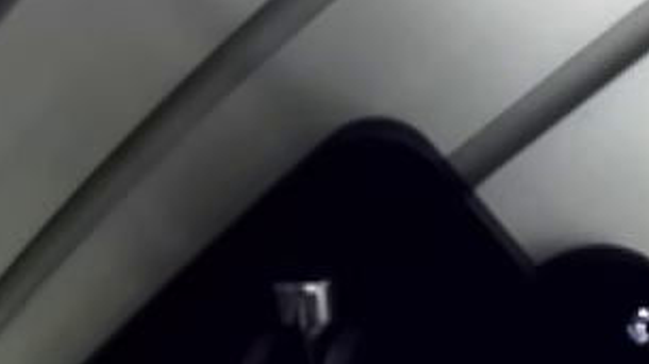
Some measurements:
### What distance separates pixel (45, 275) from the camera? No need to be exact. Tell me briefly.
Pixel (45, 275) sits about 20 cm away.

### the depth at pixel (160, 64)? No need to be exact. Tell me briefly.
Its depth is about 17 cm.

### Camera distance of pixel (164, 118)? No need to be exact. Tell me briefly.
Pixel (164, 118) sits about 18 cm away.

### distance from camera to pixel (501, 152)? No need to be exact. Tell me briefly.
17 cm.

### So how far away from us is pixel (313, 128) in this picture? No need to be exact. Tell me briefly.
That's 17 cm.

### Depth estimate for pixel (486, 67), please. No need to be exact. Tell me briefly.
Pixel (486, 67) sits about 17 cm away.

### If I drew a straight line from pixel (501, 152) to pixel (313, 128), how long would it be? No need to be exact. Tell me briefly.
Around 4 cm, point to point.

